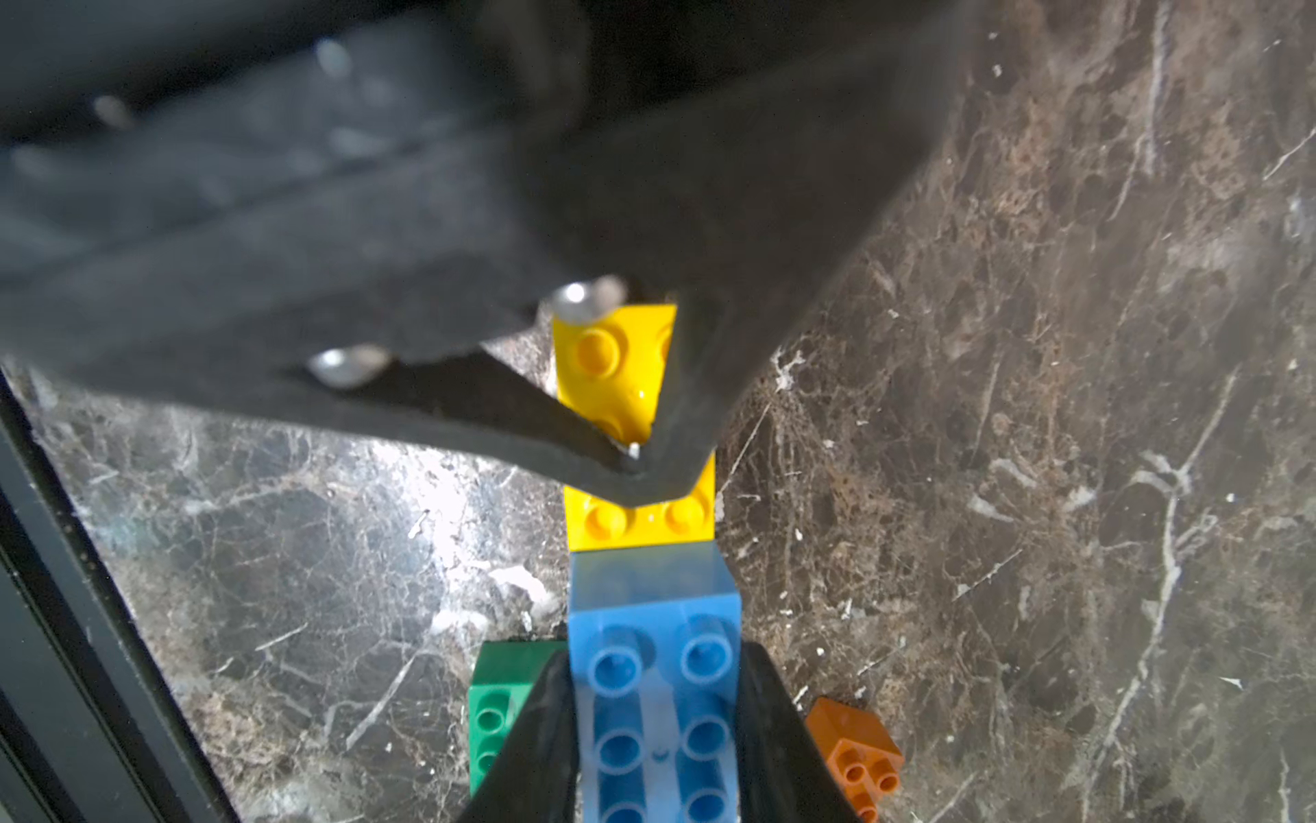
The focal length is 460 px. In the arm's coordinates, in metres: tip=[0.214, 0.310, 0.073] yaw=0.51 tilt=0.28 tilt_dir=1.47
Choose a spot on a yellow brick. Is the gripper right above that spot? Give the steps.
Yellow brick: pixel (610, 355)
Where the gripper would land: (658, 674)
Gap right in the picture ≈ -0.009 m
Gap up in the picture ≈ 0.060 m
Picture right, in the arm's axes = (cos(yaw), sin(yaw)) = (cos(0.51), sin(0.51)) = (0.873, 0.488)
Picture up, in the arm's axes = (-sin(yaw), cos(yaw)) = (-0.488, 0.873)
Move = gap right × picture right + gap up × picture up = -0.009 × (0.873, 0.488) + 0.060 × (-0.488, 0.873) = (-0.037, 0.048) m
Goal = tip + move = (0.214, 0.310) + (-0.037, 0.048) = (0.177, 0.358) m
Distance to move = √((-0.037)² + 0.048²) = 0.061 m
Lined up (within 0.02 m)? 0.061 ≥ 0.02, so no
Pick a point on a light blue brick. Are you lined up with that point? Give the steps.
Light blue brick: pixel (655, 601)
Where the gripper would land: (658, 674)
Gap right in the picture ≈ -0.002 m
Gap up in the picture ≈ 0.021 m
Picture right, in the arm's axes = (cos(yaw), sin(yaw)) = (cos(0.51), sin(0.51)) = (0.873, 0.488)
Picture up, in the arm's axes = (-sin(yaw), cos(yaw)) = (-0.488, 0.873)
Move = gap right × picture right + gap up × picture up = -0.002 × (0.873, 0.488) + 0.021 × (-0.488, 0.873) = (-0.012, 0.017) m
Goal = tip + move = (0.214, 0.310) + (-0.012, 0.017) = (0.202, 0.327) m
Distance to move = √((-0.012)² + 0.017²) = 0.021 m
Lined up (within 0.02 m)? 0.021 ≥ 0.02, so no
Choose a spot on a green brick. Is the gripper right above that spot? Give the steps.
Green brick: pixel (509, 661)
Where the gripper would land: (658, 674)
Gap right in the picture ≈ -0.041 m
Gap up in the picture ≈ -0.043 m (measured in the arm's xy plane; from this camera angle, the point appears above the landing spot)
Picture right, in the arm's axes = (cos(yaw), sin(yaw)) = (cos(0.51), sin(0.51)) = (0.873, 0.488)
Picture up, in the arm's axes = (-sin(yaw), cos(yaw)) = (-0.488, 0.873)
Move = gap right × picture right + gap up × picture up = -0.041 × (0.873, 0.488) + (-0.043) × (-0.488, 0.873) = (-0.015, -0.058) m
Goal = tip + move = (0.214, 0.310) + (-0.015, -0.058) = (0.199, 0.252) m
Distance to move = √((-0.015)² + (-0.058)²) = 0.060 m
Lined up (within 0.02 m)? 0.060 ≥ 0.02, so no
